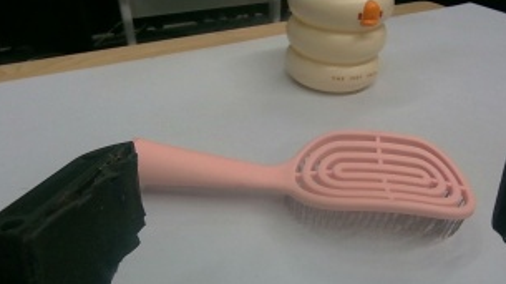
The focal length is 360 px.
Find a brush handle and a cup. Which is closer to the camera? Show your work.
Brush handle: pixel (173, 166), depth ~ 22.8 cm
Cup: pixel (340, 2), depth ~ 31.6 cm
Compare the depths: 22.8 < 31.6
Closer to the camera: brush handle
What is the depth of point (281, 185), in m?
0.227
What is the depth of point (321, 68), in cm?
35.5
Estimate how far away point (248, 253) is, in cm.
21.4
